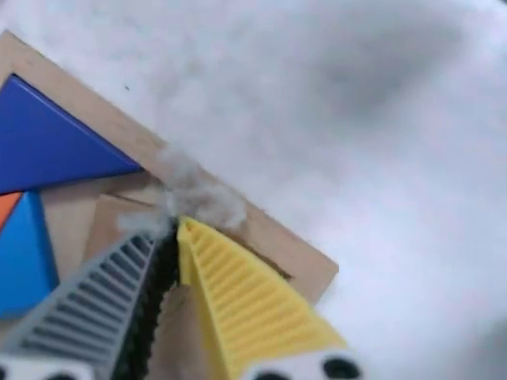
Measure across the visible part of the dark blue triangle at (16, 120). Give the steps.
Physical size: about 3.4 cm
Endpoints: (9, 76), (29, 189)
Size in the image = sqrt((29 - 9)^2 + (189 - 76)^2) = 115 px
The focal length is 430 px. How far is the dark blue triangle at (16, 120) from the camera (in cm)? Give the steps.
Depth = focal length * physical size / size in the image = 430 * 3.4 / 115 = 12.7 cm
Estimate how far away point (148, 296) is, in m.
0.10
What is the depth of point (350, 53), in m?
0.13
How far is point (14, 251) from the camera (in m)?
0.13
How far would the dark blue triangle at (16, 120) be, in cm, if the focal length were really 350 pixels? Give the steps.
Depth = focal length * physical size / size in the image = 350 * 3.4 / 115 = 10.3 cm
